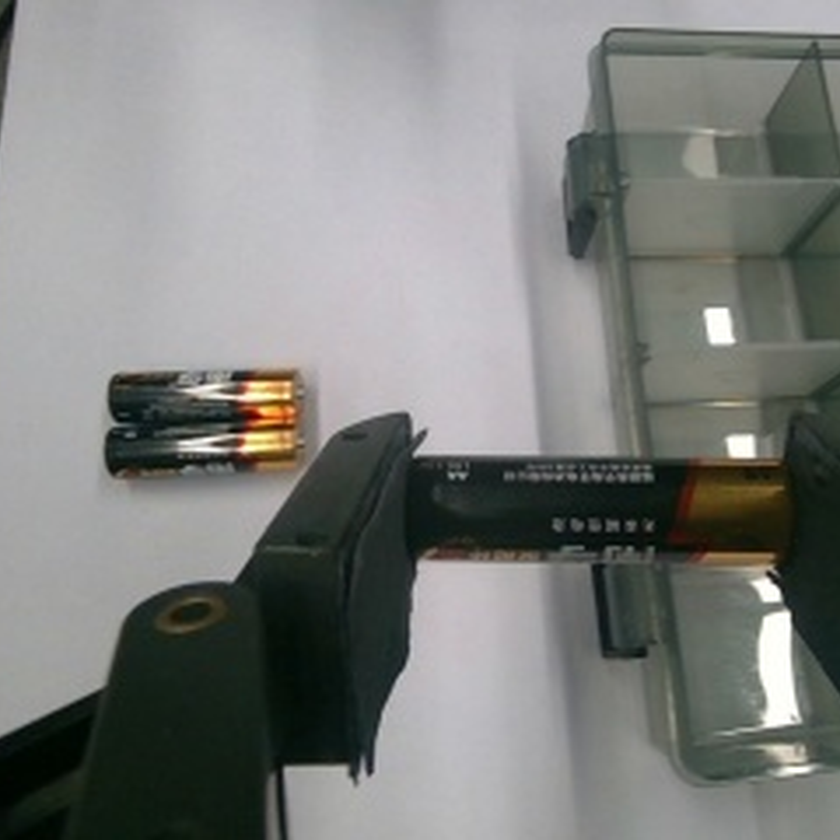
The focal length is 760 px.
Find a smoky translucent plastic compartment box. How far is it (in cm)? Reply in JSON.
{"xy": [838, 194], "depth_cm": 20.8}
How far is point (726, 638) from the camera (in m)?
0.209
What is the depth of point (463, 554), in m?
0.086
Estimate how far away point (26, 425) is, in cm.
20.8
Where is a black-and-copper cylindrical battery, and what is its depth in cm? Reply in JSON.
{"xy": [544, 509], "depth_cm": 8.3}
